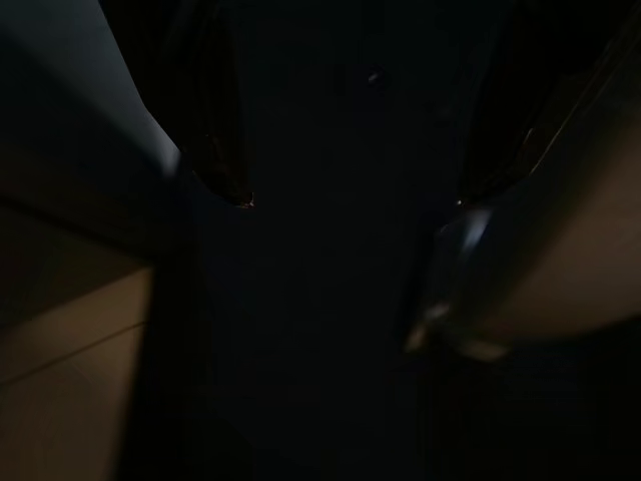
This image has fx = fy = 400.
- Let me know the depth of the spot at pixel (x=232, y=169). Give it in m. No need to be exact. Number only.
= 0.09
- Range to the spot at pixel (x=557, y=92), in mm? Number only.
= 67
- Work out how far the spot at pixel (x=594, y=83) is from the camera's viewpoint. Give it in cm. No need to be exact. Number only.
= 7
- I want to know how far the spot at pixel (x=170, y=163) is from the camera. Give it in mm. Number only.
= 789
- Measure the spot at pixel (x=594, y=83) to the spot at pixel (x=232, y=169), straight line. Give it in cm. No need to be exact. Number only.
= 7
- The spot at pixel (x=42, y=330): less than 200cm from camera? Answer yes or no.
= yes
